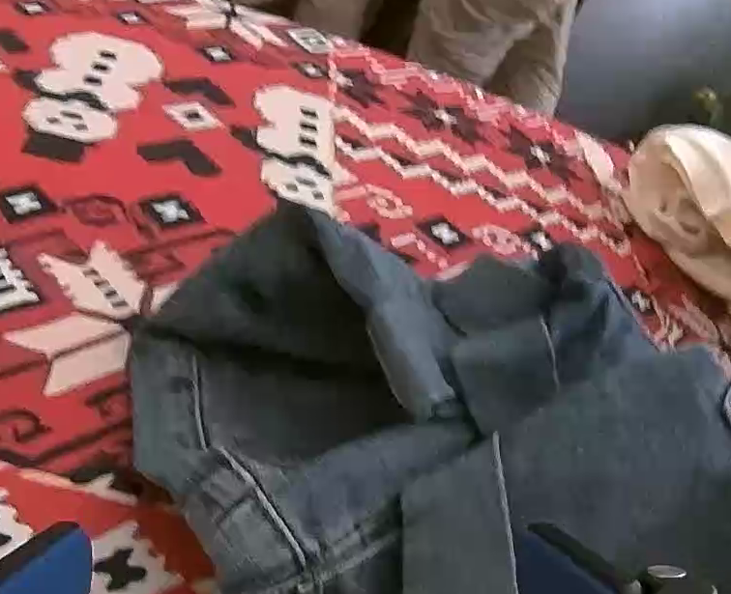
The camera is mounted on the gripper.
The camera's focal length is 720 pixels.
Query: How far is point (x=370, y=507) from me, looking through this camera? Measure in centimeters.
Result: 20.4 cm
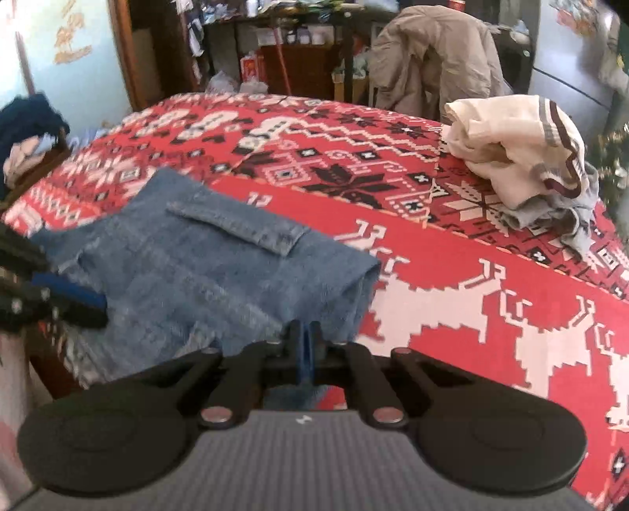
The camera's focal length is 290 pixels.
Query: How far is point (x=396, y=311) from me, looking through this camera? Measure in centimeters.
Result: 19.0 cm
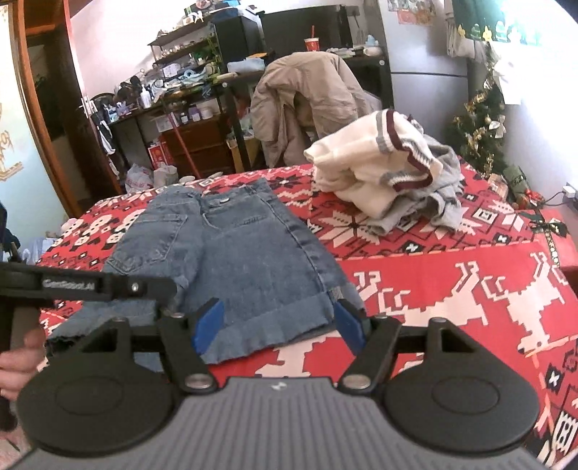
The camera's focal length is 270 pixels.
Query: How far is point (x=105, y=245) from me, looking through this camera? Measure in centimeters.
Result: 44.1 cm
